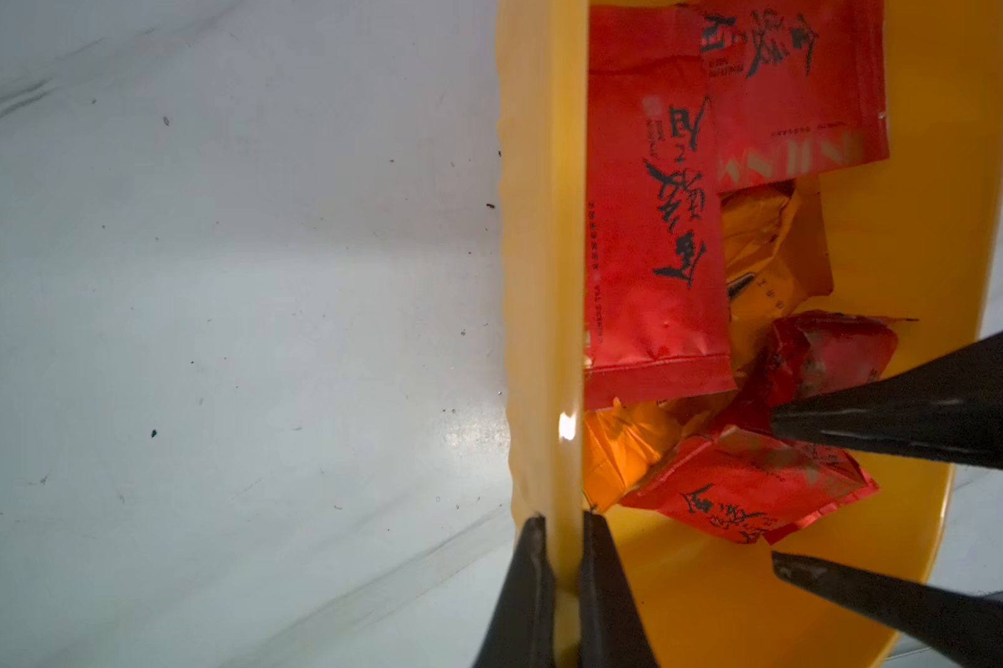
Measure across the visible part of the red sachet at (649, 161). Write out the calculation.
Physical span ≈ 12.1 cm
Opposite edges: (643, 9), (660, 399)
Span in the image = √((660 - 643)² + (399 - 9)²) = 390 px
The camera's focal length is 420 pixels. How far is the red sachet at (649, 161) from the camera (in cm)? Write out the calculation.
Distance = focal length · physical span / span in the image = 420 · 12.1 / 390 = 13.0 cm
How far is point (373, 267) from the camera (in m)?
0.184
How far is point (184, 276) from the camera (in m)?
0.171
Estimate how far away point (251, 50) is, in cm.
16.2
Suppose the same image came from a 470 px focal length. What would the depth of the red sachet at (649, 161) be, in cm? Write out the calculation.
Distance = focal length · physical span / span in the image = 470 · 12.1 / 390 = 14.6 cm
